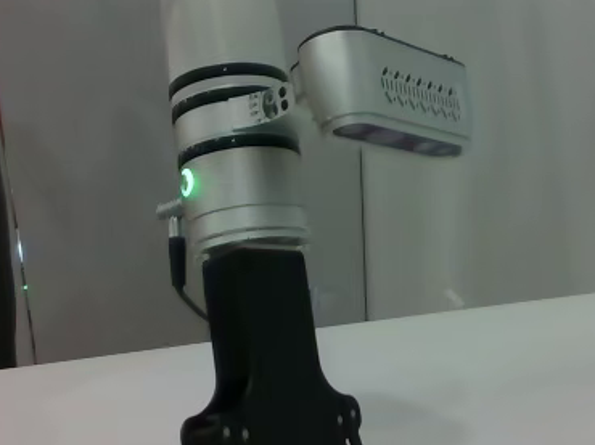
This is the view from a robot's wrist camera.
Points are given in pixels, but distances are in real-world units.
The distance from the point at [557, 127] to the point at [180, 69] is 0.92 metres.
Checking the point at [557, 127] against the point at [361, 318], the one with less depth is the point at [557, 127].
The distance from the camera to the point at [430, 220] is 1.71 metres.
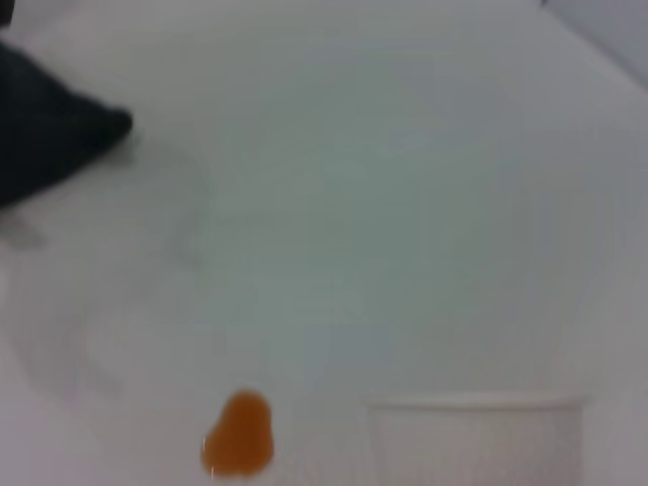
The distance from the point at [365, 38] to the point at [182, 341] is 0.27 metres.
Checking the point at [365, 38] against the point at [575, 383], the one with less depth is the point at [575, 383].
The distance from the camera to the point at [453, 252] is 0.35 metres.
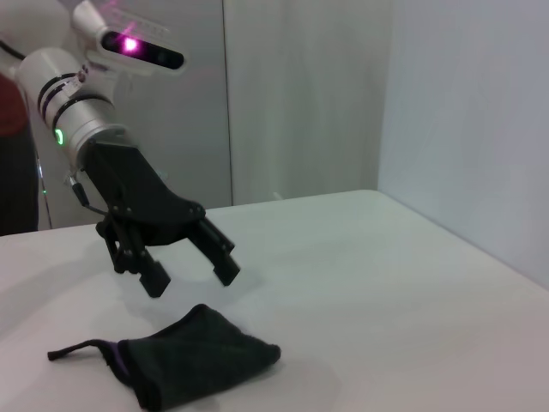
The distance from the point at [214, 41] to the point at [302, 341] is 1.61 metres.
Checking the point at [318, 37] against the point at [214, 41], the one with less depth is the point at [318, 37].
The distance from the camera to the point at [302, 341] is 0.48 metres.
